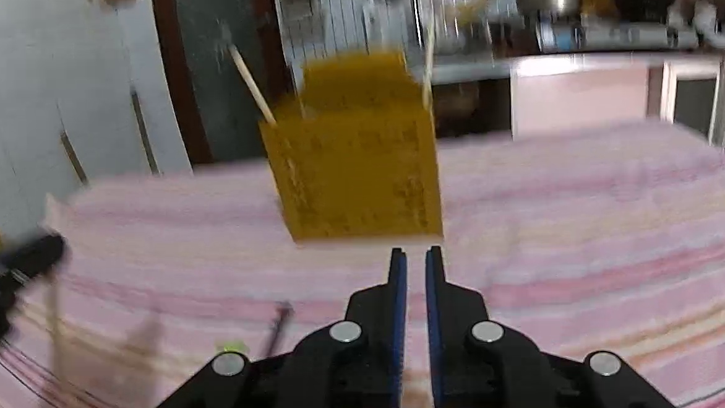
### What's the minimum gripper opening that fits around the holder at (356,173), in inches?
Around 5.9 in, I'd say.

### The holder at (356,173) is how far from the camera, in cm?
Somewhere near 32.9 cm.

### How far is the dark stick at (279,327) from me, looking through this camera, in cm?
About 26.1 cm from the camera.

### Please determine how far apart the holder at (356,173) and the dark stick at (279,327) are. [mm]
146 mm or so.

